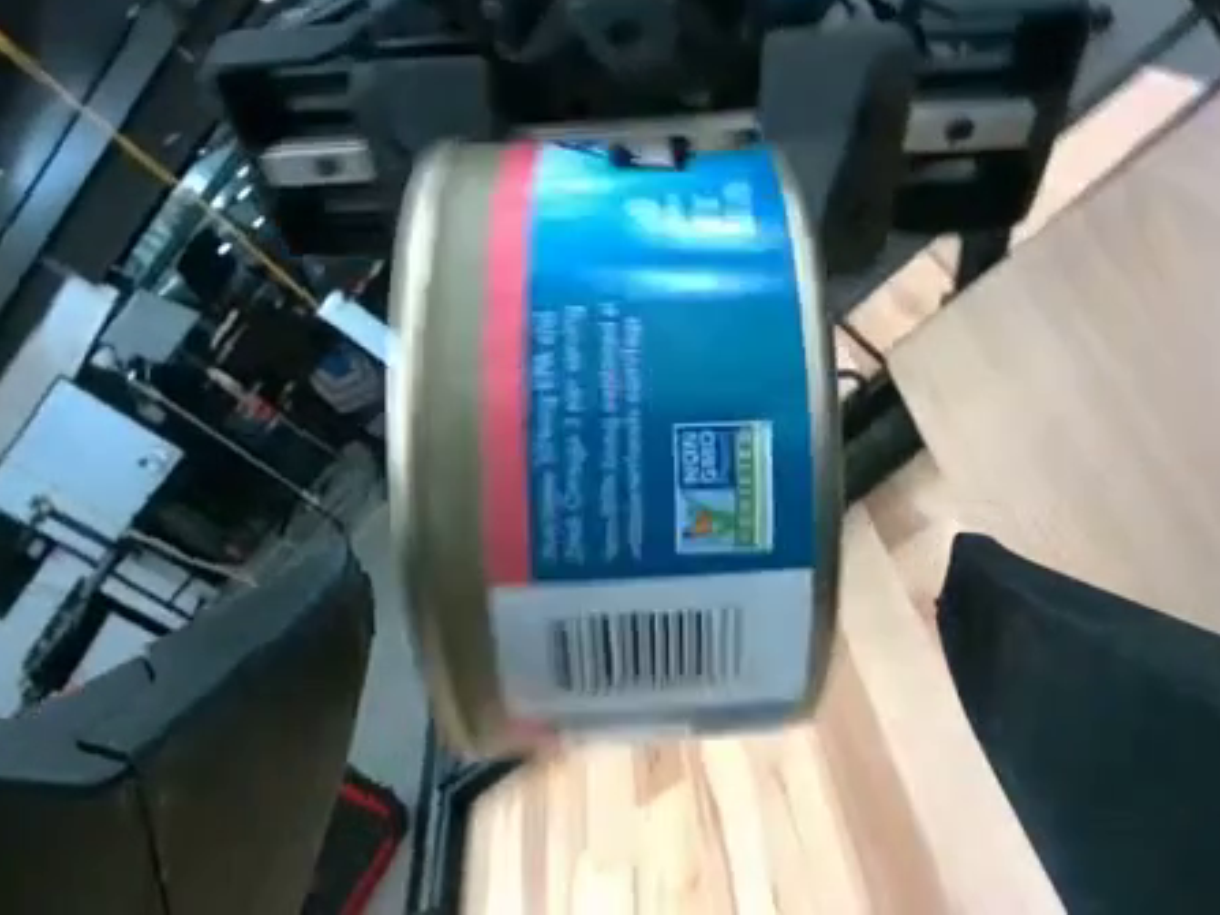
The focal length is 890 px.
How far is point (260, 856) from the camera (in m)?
0.076
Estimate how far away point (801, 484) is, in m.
0.093
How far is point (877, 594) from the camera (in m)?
0.519
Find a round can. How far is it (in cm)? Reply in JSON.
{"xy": [615, 495], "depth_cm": 9.3}
